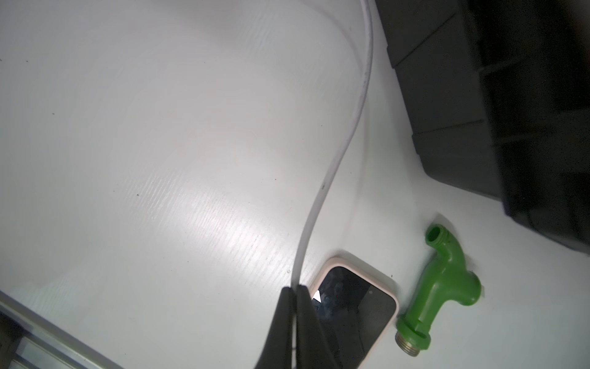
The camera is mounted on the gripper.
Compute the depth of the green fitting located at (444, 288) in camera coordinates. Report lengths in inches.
6.8
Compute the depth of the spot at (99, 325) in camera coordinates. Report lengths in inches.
8.3
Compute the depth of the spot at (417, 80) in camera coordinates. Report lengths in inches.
5.6
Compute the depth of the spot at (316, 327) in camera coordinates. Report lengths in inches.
2.7
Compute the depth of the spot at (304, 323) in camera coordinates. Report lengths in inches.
2.8
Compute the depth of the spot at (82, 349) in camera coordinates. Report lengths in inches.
8.4
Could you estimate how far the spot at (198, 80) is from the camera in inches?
7.2
